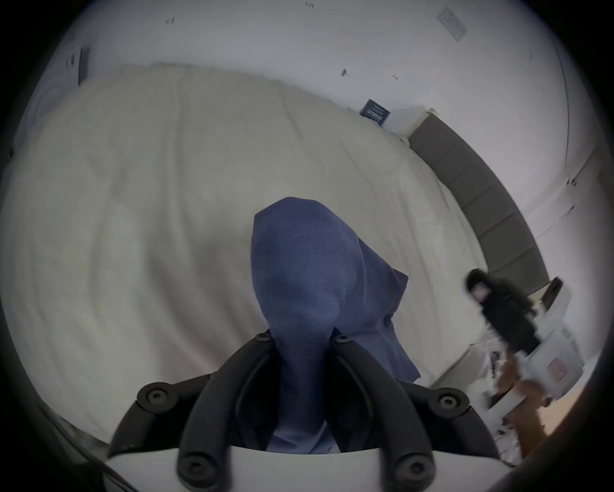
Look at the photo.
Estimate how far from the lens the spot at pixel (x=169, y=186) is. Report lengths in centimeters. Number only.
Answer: 16.9
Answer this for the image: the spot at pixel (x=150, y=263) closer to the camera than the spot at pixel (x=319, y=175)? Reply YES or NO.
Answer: YES
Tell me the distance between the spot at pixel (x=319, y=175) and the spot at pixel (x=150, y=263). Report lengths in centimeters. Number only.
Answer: 27.9
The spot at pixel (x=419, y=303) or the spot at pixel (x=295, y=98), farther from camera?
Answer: spot at pixel (x=295, y=98)
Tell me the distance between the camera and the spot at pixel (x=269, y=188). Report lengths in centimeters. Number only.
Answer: 23.7
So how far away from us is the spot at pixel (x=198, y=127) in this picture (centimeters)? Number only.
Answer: 23.0
